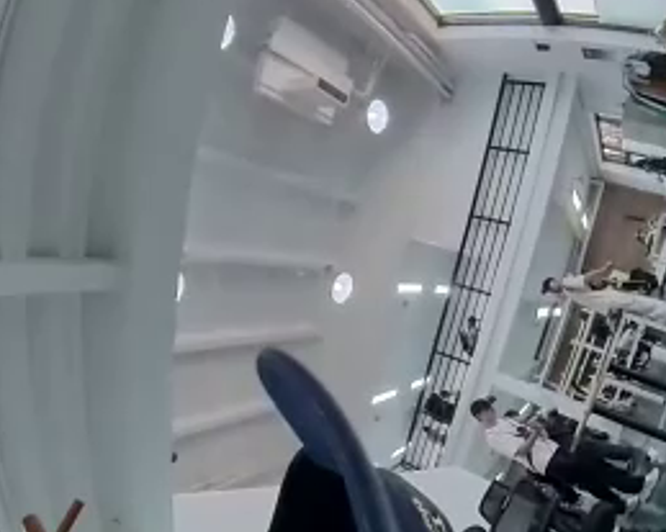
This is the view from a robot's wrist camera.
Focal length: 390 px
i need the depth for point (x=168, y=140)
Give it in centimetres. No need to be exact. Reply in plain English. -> The estimated depth of point (x=168, y=140) from the camera is 161 centimetres.
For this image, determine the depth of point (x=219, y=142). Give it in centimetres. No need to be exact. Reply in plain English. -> The distance between the lens and point (x=219, y=142) is 581 centimetres.
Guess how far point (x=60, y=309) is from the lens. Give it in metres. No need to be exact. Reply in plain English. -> In camera coordinates, point (x=60, y=309) has a depth of 1.59 metres.
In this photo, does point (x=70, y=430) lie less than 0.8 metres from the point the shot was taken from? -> No.
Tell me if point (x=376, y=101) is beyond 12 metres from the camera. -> No.
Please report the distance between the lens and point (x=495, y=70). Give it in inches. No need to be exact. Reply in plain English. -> Along the camera's viewing axis, point (x=495, y=70) is 279 inches out.
